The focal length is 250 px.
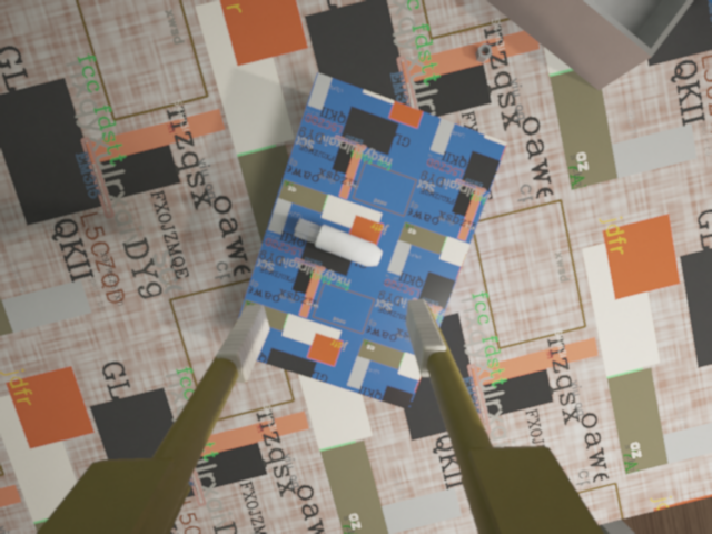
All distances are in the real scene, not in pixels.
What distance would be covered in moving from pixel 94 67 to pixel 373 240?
9.76 inches

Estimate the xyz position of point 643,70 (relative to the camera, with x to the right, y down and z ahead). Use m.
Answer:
(0.224, -0.153, 0.195)

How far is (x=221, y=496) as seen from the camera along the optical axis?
0.213 metres

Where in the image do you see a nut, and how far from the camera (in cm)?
(483, 49), 19.0 cm

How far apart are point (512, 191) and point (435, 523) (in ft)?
0.946

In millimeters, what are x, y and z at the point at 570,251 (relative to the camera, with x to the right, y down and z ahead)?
(174, -12, 204)

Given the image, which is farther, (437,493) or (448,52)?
(437,493)

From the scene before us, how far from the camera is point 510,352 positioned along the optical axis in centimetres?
20.8

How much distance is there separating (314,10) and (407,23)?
71 millimetres

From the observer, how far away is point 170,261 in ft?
0.654

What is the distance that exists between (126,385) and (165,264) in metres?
0.106

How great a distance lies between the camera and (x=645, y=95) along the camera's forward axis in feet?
0.644

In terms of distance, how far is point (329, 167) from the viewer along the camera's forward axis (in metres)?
0.168

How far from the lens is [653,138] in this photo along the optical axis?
0.651 feet

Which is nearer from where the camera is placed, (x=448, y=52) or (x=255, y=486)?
(x=448, y=52)

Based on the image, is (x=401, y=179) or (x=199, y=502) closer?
(x=401, y=179)

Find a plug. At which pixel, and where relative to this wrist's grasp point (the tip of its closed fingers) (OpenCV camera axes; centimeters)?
(338, 243), offset (-0.2, -3.8, 4.0)

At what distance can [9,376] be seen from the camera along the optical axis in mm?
203

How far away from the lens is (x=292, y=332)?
0.175m

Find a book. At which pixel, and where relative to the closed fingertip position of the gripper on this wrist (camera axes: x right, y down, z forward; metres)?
[384, 201], offset (0.028, -0.067, 0.053)
